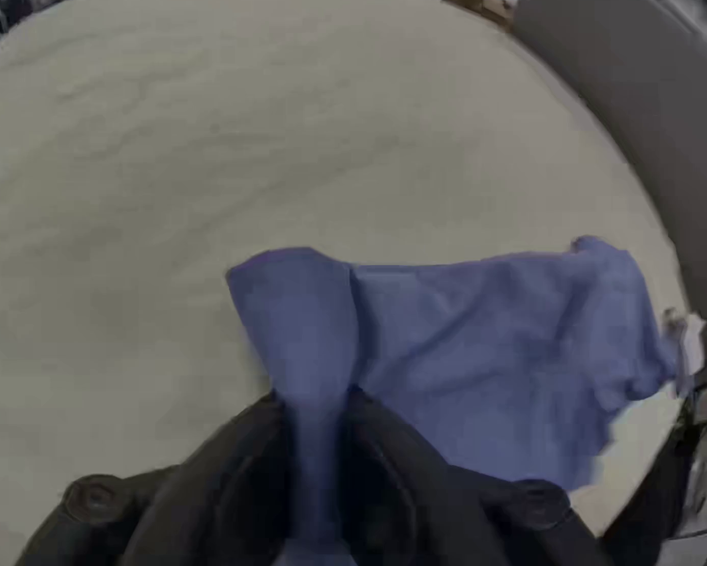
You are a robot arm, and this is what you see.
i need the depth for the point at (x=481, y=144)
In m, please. 0.275 meters
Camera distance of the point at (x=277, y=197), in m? 0.178 meters
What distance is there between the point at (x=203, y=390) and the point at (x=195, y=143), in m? 0.174 meters
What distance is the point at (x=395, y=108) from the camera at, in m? 0.258 meters
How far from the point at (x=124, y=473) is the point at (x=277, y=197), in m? 0.187 meters
